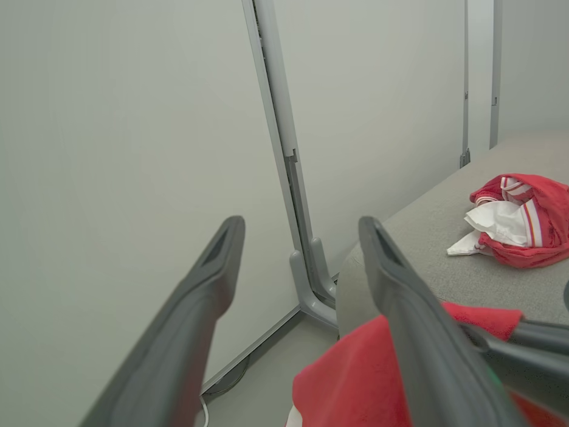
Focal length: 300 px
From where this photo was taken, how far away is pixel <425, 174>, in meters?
1.188
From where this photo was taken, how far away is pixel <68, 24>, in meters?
0.425
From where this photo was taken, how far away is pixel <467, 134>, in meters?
1.319
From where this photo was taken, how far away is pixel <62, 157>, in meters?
0.456
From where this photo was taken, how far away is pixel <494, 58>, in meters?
1.083
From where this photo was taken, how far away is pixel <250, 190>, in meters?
0.677
